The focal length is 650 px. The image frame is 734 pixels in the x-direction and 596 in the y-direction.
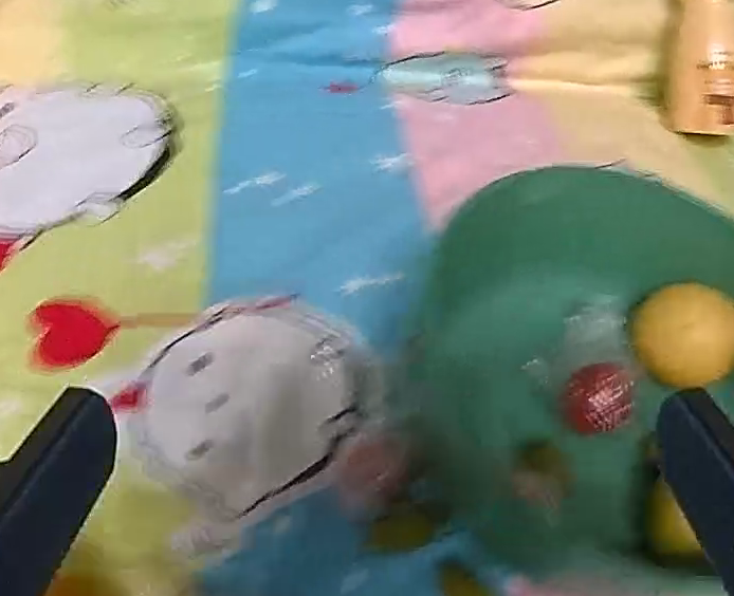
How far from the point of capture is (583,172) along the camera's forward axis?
0.29 m

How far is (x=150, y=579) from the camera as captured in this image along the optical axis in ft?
0.70

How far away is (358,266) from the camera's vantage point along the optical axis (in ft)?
1.08

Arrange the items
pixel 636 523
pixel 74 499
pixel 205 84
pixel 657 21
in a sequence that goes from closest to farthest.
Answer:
pixel 74 499, pixel 636 523, pixel 205 84, pixel 657 21

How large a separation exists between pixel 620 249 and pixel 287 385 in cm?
17.6

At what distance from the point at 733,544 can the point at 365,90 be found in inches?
16.37

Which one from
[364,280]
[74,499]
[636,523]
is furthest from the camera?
[364,280]

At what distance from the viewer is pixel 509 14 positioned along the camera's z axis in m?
0.44

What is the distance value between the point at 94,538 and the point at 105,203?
18.4cm

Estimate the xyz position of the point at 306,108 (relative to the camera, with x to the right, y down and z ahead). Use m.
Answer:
(-0.041, -0.126, 0.420)

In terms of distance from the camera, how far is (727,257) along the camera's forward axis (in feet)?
0.95

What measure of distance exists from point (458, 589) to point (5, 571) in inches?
7.50

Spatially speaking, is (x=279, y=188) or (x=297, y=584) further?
(x=279, y=188)

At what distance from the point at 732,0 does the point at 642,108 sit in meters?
0.12

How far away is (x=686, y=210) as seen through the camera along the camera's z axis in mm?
291

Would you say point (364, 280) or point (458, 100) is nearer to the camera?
point (364, 280)

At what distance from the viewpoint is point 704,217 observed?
0.943 ft

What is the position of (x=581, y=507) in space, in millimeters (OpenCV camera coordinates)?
(90, 92, 257)

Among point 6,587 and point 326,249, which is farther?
point 326,249

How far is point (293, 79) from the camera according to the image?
0.45 m

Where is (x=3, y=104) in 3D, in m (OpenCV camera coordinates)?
(-0.242, -0.120, 0.366)

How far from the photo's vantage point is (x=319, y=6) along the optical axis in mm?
440

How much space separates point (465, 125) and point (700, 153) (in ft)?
0.67
